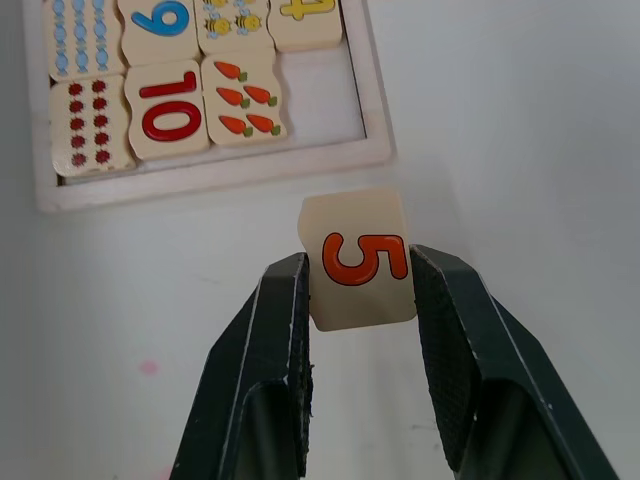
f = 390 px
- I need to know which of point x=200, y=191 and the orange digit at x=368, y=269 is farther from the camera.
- point x=200, y=191
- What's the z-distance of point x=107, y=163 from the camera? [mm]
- ~139 millimeters
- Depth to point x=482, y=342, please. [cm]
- ~6.3 centimeters
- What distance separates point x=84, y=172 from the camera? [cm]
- ~13.9 centimeters
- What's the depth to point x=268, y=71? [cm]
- ~14.4 centimeters
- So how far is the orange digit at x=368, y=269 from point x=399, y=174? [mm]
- ~60 millimeters
